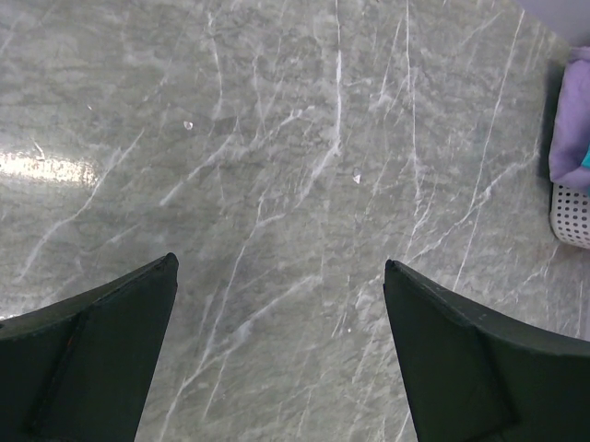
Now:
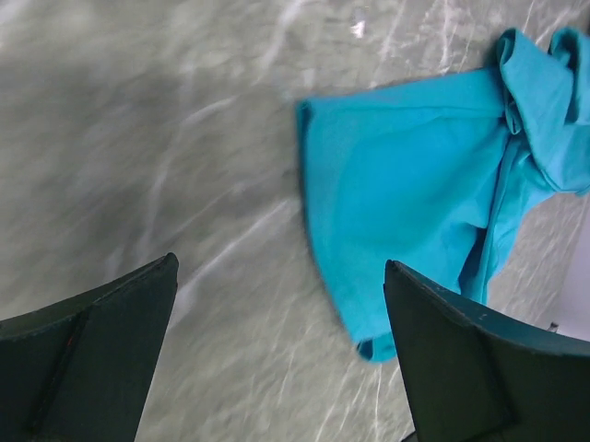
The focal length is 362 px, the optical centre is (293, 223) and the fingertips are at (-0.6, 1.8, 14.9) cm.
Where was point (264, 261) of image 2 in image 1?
[294, 314]
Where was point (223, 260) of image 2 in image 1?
[268, 310]
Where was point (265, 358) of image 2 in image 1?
[291, 390]
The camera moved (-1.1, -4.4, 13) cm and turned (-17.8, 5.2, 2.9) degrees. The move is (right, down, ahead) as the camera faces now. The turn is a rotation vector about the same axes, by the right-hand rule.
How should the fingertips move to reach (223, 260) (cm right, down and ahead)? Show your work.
Same point in image 1: (268, 310)
Lens distortion: small
With the camera's turn undone = (268, 310) rotated by (17.8, -5.2, -2.9) degrees = (237, 198)
Shift in y = 198 − 260 = -62 px
Pixels from centre = 198 − 223 = -25 px
Depth = (focal length × move down − pixels from centre × move ahead) ÷ shift = (362 × (-4.4) − (-25) × 13) ÷ (-62) = (-1592.8 − (-325)) ÷ (-62) = -1267.8 ÷ (-62) = 20.4 cm
Right of the camera = (x − centre x) × depth ÷ focal length = (223 − 293) × 20.4 ÷ 362 = -3.9 cm
Down from the camera = (y − centre y) × depth ÷ focal length = (260 − 223) × 20.4 ÷ 362 = 2.1 cm
Offset = (right, down, depth) − fingertips = (-3.9, 2.1, 20.4) − (-0.6, 1.8, 14.9) = (-3.3, 0.3, 5.5) cm
Between the fingers? no
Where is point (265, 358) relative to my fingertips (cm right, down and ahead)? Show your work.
Same point in image 1: (291, 390)
Lens distortion: small
With the camera's turn undone = (291, 390) rotated by (17.8, -5.2, -2.9) degrees = (264, 268)
Shift in y = 268 − 358 = -90 px
Pixels from centre = 268 − 223 = 45 px
Depth = (focal length × move down − pixels from centre × move ahead) ÷ shift = (362 × (-4.4) − 45 × 13) ÷ (-90) = (-1592.8 − 585) ÷ (-90) = -2177.8 ÷ (-90) = 24.2 cm
Right of the camera = (x − centre x) × depth ÷ focal length = (265 − 293) × 24.2 ÷ 362 = -1.9 cm
Down from the camera = (y − centre y) × depth ÷ focal length = (358 − 223) × 24.2 ÷ 362 = 9.0 cm
Offset = (right, down, depth) − fingertips = (-1.9, 9.0, 24.2) − (-0.6, 1.8, 14.9) = (-1.3, 7.2, 9.3) cm
Between the fingers? no
